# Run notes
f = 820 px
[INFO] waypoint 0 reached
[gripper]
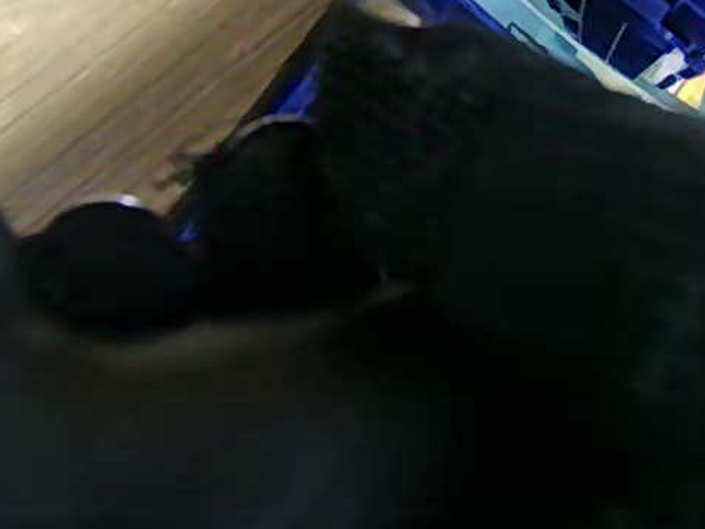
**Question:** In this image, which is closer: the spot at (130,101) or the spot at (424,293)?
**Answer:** Between the spot at (130,101) and the spot at (424,293), the one closer to the camera is the spot at (424,293).

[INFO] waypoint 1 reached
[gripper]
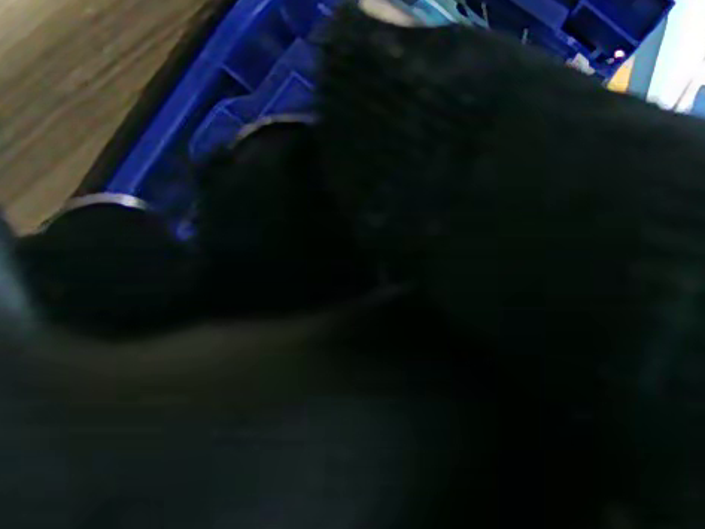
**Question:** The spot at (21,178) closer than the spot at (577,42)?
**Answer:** Yes.

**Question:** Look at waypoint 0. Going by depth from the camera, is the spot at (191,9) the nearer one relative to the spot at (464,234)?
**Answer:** No.

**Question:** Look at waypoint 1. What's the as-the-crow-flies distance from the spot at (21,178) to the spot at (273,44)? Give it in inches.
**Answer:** The vector from the spot at (21,178) to the spot at (273,44) has a length of 4.0 inches.

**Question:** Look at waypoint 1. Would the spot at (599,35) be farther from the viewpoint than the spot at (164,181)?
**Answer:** Yes.

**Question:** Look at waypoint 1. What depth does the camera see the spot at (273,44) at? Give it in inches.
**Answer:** Seen from the camera, the spot at (273,44) lies at a depth of 12.2 inches.

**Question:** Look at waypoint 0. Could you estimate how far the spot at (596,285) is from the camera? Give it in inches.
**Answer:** From where the picture was taken, the spot at (596,285) is about 2.7 inches away.

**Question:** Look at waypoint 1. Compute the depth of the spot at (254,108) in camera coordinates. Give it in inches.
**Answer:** The camera is separated from the spot at (254,108) by 11.8 inches.

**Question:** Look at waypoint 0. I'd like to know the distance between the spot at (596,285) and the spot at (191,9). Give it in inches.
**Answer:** The segment joining the spot at (596,285) and the spot at (191,9) has a length of 8.2 inches.

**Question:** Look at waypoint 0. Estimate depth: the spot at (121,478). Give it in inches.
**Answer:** Relative to the camera, the spot at (121,478) sits at a depth of 2.7 inches.

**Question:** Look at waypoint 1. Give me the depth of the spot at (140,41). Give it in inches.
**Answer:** The estimated depth of the spot at (140,41) from the camera is 11.4 inches.

